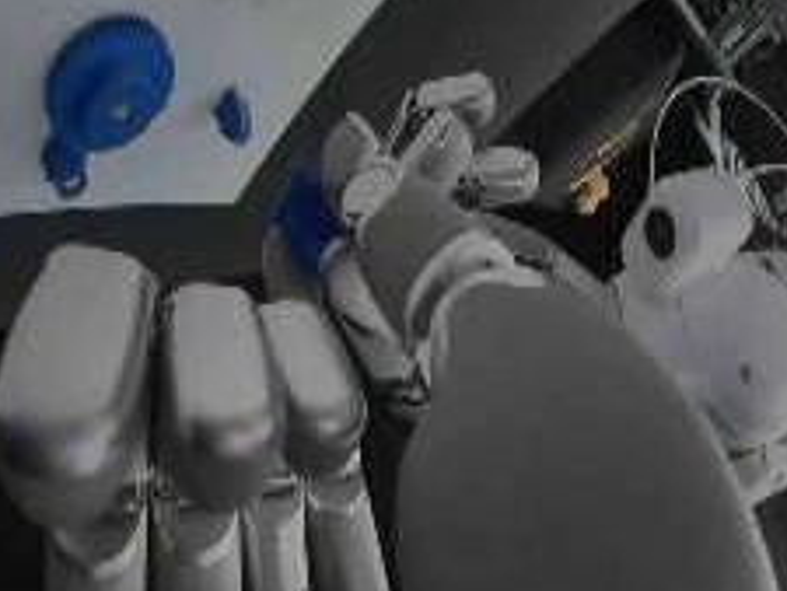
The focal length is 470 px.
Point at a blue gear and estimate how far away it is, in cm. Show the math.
Position in the image: (96, 82)
Edge pixels: (108, 19), (108, 152)
Size in the image = 152 - 19 = 133 px
Real size ~ 4.9 cm
Distance = focal length * real size / size in the image = 470 * 4.9 / 133 = 17.3 cm
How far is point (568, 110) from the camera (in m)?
1.21
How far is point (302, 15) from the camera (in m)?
0.23
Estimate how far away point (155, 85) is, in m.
0.18
